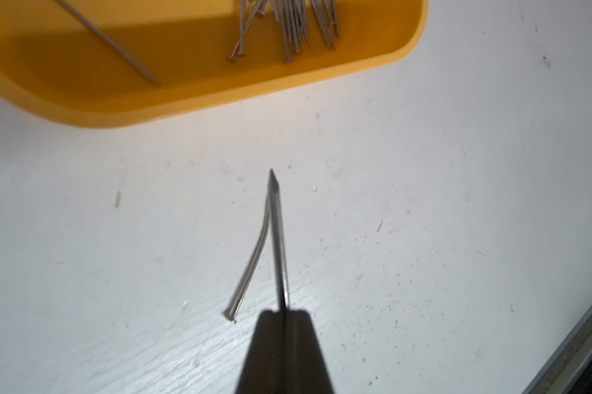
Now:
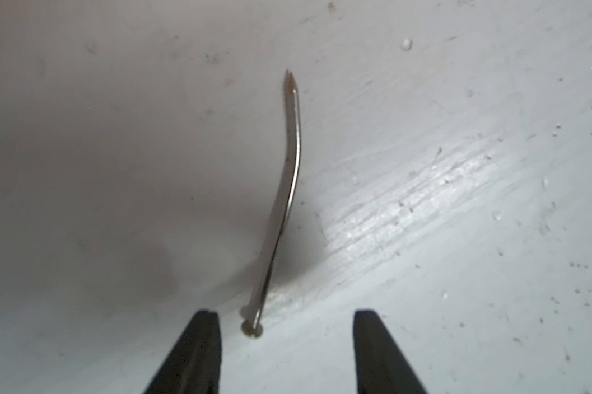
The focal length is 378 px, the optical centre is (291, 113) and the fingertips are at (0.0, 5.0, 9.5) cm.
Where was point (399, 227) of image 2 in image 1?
[301, 275]
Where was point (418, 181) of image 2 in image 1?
[311, 252]
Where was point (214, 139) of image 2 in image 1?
[233, 215]
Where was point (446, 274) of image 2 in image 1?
[317, 303]
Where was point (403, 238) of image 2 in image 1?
[302, 281]
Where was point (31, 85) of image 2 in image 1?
[160, 173]
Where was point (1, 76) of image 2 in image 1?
[148, 165]
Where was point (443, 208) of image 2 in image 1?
[319, 268]
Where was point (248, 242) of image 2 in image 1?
[237, 272]
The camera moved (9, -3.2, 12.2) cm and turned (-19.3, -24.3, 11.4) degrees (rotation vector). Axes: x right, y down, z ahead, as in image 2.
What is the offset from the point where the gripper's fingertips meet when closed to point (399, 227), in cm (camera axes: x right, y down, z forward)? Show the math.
Match in image 1: (301, 275)
Lens distortion: small, but non-square pixels can throw off triangulation
Depth by eye ≈ 11.9 cm
Right of the camera ≈ 3.4 cm
Down from the camera ≈ 3.4 cm
From the fingertips = (right, down, depth) - fingertips = (3.4, 3.4, 11.9) - (0.0, 5.0, 9.5) = (3.4, -1.6, 2.4) cm
Between the fingers? no
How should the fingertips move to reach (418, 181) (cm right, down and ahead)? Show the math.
Match in image 1: (311, 252)
Lens distortion: small
Corrected for the turn = (311, 252) rotated by (19.3, 24.3, -11.4) degrees = (497, 103)
Shift in x = 497 - 418 = 79 px
Pixels from centre = 497 - 291 = 206 px
Depth = (focal length * move right - pixels from centre * move ahead) / shift = (378 * 9 - 206 * 12.2) / 79 = (3402 - 2513.2) / 79 = 888.8 / 79 = 11.3 cm
Right of the camera = (x - centre x) * depth / focal length = (418 - 291) * 11.3 / 378 = 3.8 cm
Down from the camera = (y - centre y) * depth / focal length = (181 - 113) * 11.3 / 378 = 2.0 cm
From the fingertips = (right, down, depth) - fingertips = (3.8, 2.0, 11.3) - (0.0, 5.0, 9.5) = (3.8, -3.0, 1.8) cm
Between the fingers? no
